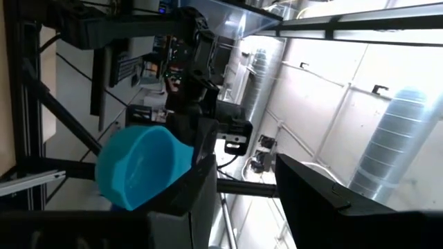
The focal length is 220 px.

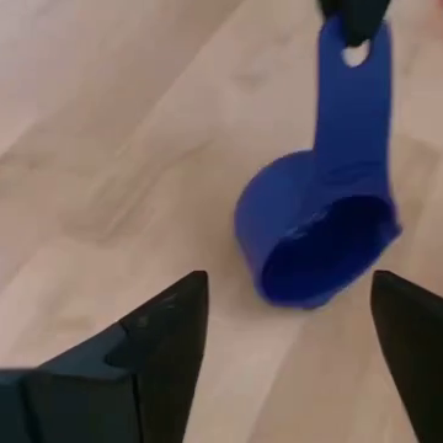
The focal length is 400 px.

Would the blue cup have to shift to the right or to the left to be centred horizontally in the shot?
left
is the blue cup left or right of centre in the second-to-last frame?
left
